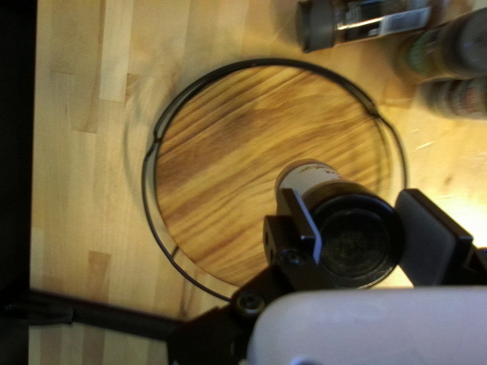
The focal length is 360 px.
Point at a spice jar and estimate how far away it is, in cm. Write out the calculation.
Location: (336, 22)
Endpoints: (297, 26), (425, 26)
Size in the image = 425 - 297 = 128 px
Physical size: about 10.6 cm
Depth = focal length * physical size / size in the image = 360 * 10.6 / 128 = 29.8 cm
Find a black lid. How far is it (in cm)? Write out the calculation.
Location: (316, 19)
Endpoints: (296, 26), (334, 24)
Size in the image = sqrt((334 - 296)^2 + (26 - 24)^2) = 38 px
Physical size: about 3.1 cm
Depth = focal length * physical size / size in the image = 360 * 3.1 / 38 = 29.4 cm
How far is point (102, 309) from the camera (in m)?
0.430
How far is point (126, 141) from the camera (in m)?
0.385
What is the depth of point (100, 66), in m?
0.370
